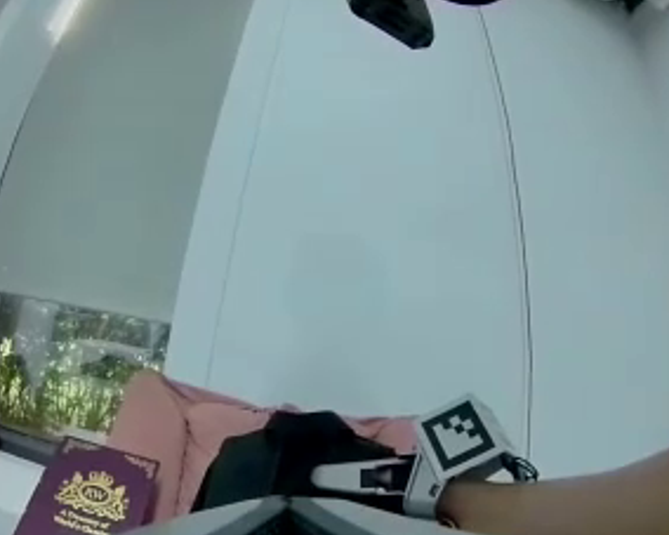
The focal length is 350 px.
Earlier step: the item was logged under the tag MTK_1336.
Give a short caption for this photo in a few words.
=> Arm reaching in beside a pale wall
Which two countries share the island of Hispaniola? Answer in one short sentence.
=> Haiti and the Dominican Republic share Hispaniola.
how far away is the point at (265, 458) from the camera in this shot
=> The point at (265, 458) has a depth from the camera of 38.8 centimeters.
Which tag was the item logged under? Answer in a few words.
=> Tag MTK_1336
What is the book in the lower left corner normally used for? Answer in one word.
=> Reading
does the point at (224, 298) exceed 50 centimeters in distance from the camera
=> yes
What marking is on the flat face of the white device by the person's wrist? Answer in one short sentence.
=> It has a square black-and-white marker made of blocky shapes.
